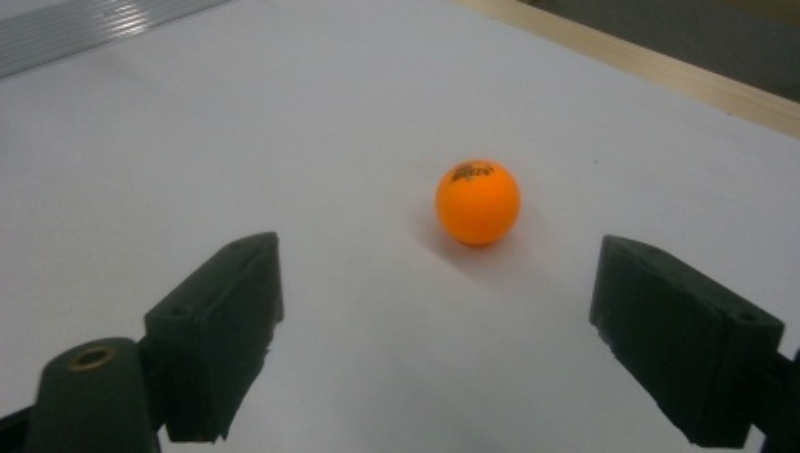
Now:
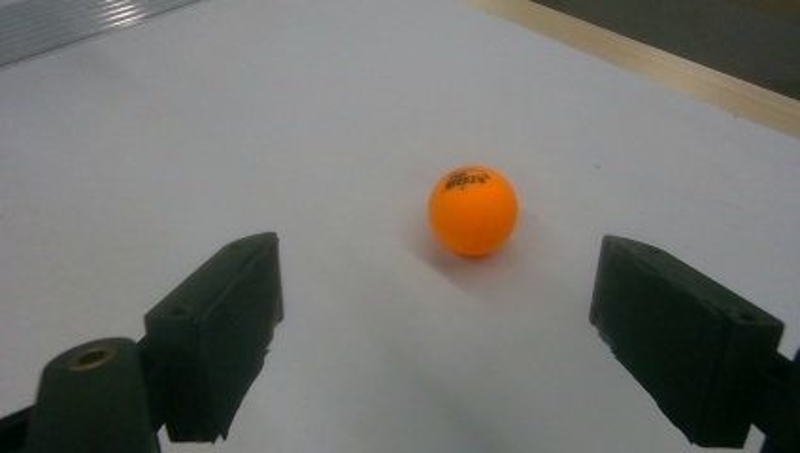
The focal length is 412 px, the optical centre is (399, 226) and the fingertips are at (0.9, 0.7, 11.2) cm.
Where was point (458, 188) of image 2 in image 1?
[464, 180]
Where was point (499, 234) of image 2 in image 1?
[502, 225]
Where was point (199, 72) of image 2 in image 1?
[212, 75]
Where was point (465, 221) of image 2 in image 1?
[470, 211]
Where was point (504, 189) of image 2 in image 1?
[508, 181]
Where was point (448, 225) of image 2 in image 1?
[454, 215]
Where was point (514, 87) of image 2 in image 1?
[515, 87]
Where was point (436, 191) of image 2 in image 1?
[443, 183]
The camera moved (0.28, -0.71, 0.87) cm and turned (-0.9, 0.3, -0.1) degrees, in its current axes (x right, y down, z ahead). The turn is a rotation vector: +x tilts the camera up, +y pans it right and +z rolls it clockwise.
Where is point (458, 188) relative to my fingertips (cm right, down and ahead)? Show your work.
Same point in image 1: (464, 180)
Lens distortion: small
Without the rotation = (464, 180) rotated by (0.9, -0.3, 0.1) degrees = (462, 174)
Parallax in y = 174 − 188 = -14 px
Pixels from centre = 174 − 226 = -52 px
Depth = (focal length × move down − pixels from centre × move ahead) / parallax = (412 × (-0.71) − (-52) × 0.87) / (-14) = (-292.52 − (-45.24)) / (-14) = -247.28 / (-14) = 17.7 cm
Right of the camera = (x − centre x) × depth / focal length = (458 − 399) × 17.7 / 412 = 2.5 cm
Down from the camera = (y − centre y) × depth / focal length = (188 − 226) × 17.7 / 412 = -1.6 cm
Offset = (right, down, depth) − fingertips = (2.5, -1.6, 17.7) − (0.9, 0.7, 11.2) = (1.6, -2.3, 6.5) cm
Is that point where the fingertips would close? no
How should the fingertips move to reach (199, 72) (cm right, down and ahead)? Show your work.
Same point in image 1: (212, 75)
Lens distortion: small
Without the rotation = (212, 75) rotated by (0.9, -0.3, 0.1) degrees = (209, 67)
Parallax in x = 209 − 199 = 10 px
Pixels from centre = 209 − 399 = -190 px
Depth = (focal length × move right − pixels from centre × move ahead) / parallax = (412 × 0.28 − (-190) × 0.87) / 10 = (115.36 − (-165.3)) / 10 = 280.66 / 10 = 28.1 cm
Right of the camera ≈ -13.7 cm
Down from the camera ≈ -10.6 cm
Offset = (right, down, depth) − fingertips = (-13.7, -10.6, 28.1) − (0.9, 0.7, 11.2) = (-14.6, -11.3, 16.9) cm
Is that point where the fingertips would close? no
